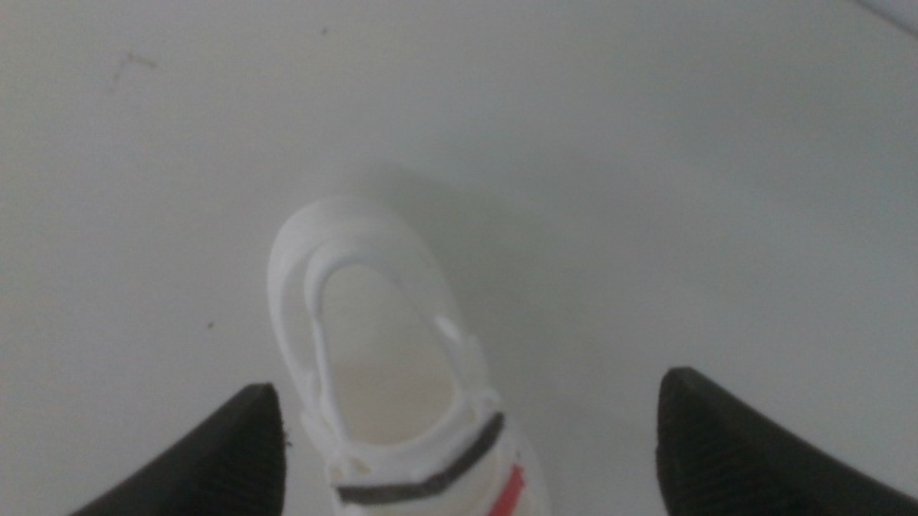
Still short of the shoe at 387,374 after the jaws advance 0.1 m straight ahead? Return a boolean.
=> False
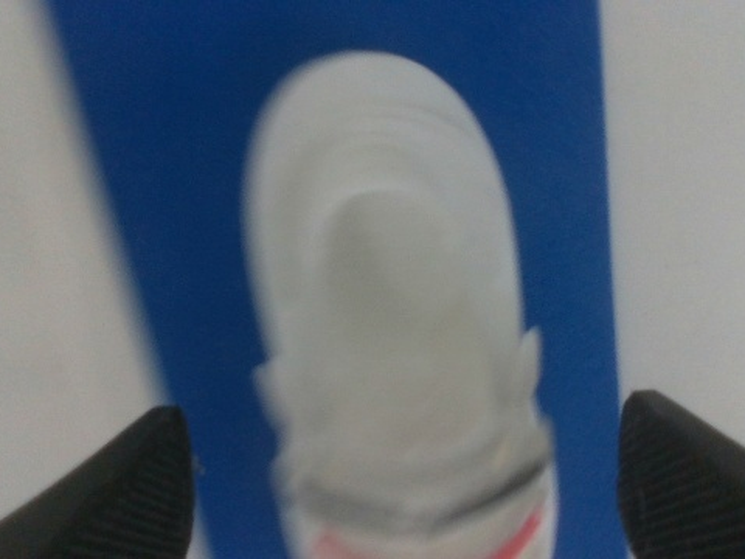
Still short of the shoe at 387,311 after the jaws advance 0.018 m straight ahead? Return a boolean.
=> True
